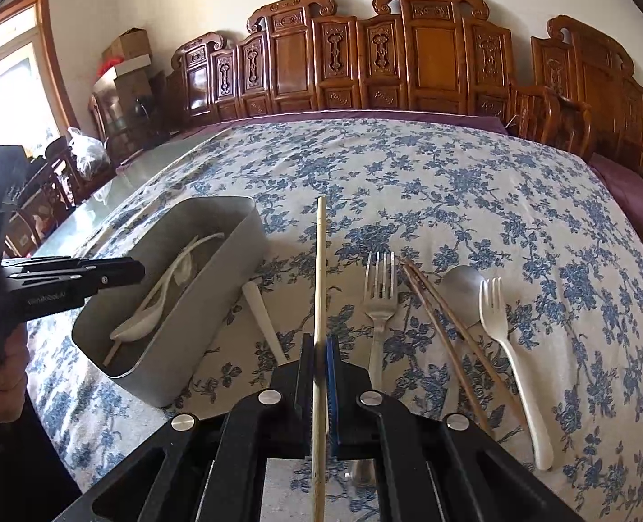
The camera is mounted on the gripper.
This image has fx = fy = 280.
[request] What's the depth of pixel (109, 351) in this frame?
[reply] 207 mm
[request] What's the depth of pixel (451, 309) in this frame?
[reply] 197 mm
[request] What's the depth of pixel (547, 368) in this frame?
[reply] 144 mm
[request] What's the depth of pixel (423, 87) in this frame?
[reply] 983 mm
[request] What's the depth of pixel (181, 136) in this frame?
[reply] 1472 mm
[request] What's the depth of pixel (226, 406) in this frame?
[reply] 168 mm
